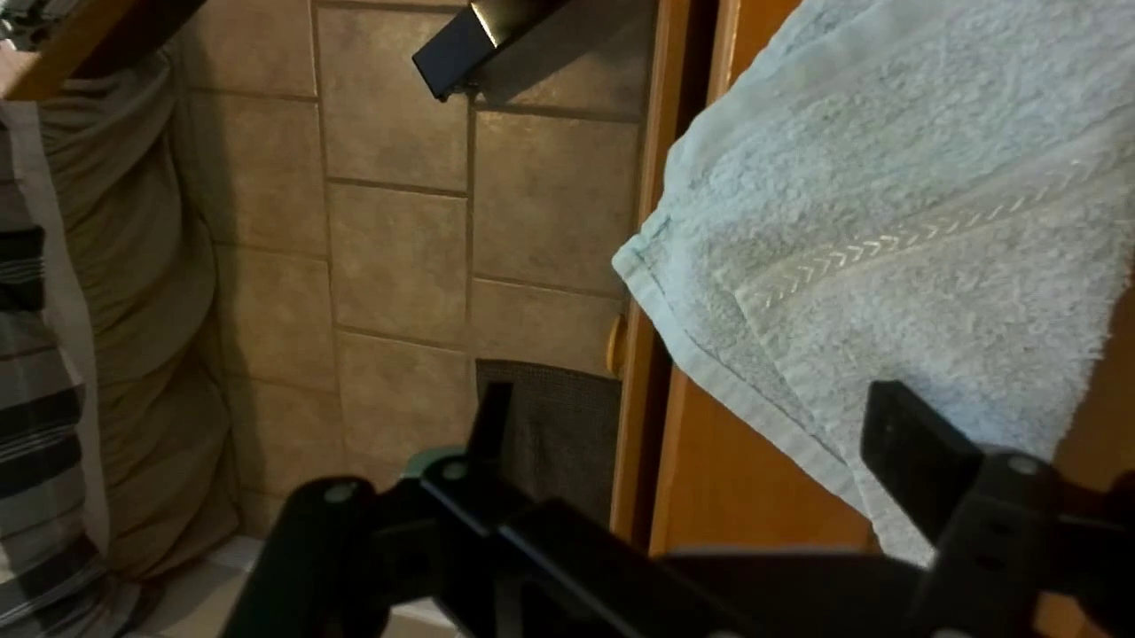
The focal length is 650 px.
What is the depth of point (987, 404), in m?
0.226
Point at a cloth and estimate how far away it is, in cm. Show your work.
Position in the image: (884, 237)
Opposite edges: (760, 55), (1097, 355)
Apparent size = sqrt((1097 - 760)**2 + (355 - 55)**2) = 451 px
Actual size ~ 14.8 cm
Depth = focal length * actual size / apparent size = 650 * 14.8 / 451 = 21.3 cm
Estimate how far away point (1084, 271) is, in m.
0.206
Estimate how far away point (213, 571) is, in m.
1.662
